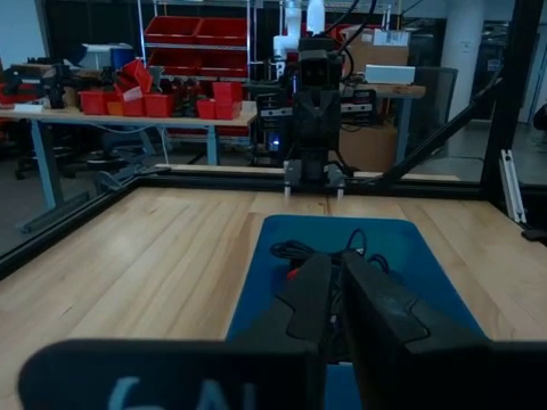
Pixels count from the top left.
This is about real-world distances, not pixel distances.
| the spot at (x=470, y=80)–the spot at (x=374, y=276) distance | 16.5 feet |
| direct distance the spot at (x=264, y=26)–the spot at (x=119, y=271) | 13.9 feet |
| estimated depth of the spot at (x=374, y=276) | 0.3 feet |
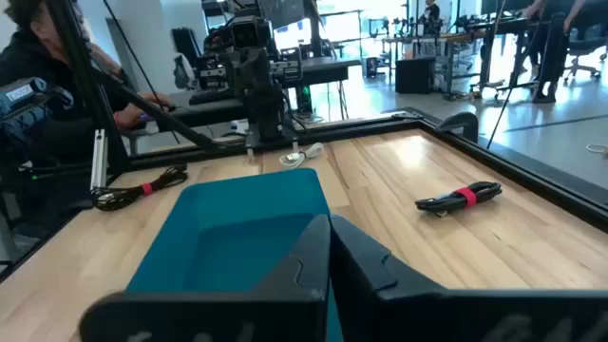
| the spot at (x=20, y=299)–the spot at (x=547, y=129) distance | 12.5 feet |
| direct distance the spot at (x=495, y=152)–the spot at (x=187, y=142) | 2.3 feet |
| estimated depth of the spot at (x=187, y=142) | 2.7 feet |
